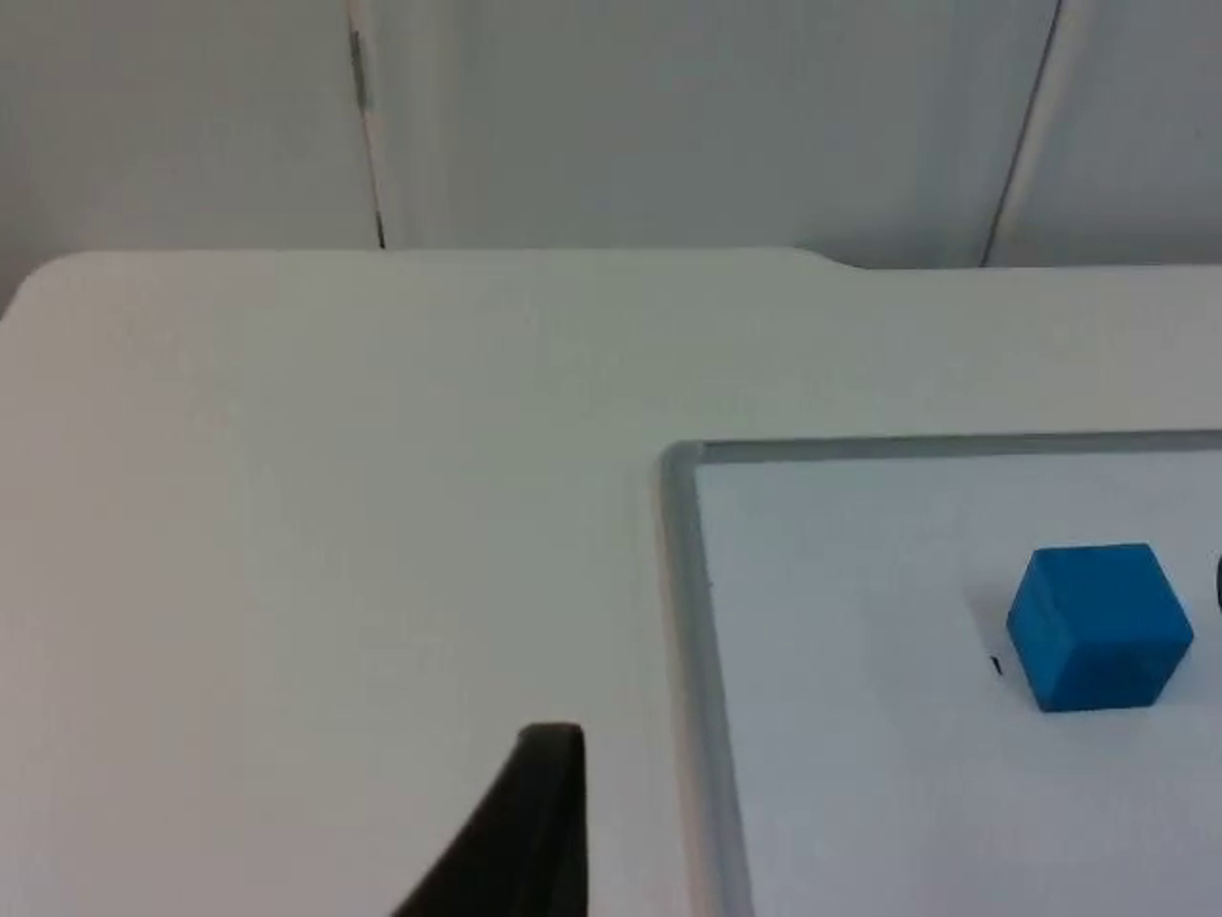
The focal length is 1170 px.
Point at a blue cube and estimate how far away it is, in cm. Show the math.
Pixel: (1098, 623)
Endpoints: (1095, 544), (1104, 708)
Span in pixels = √((1104 - 1095)² + (708 - 544)²) = 164 px
True span ≈ 6.8 cm
Depth = focal length × true span / span in pixels = 1170 × 6.8 / 164 = 48.5 cm
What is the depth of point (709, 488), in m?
0.590
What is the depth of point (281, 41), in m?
0.647
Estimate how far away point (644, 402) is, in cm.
63.7
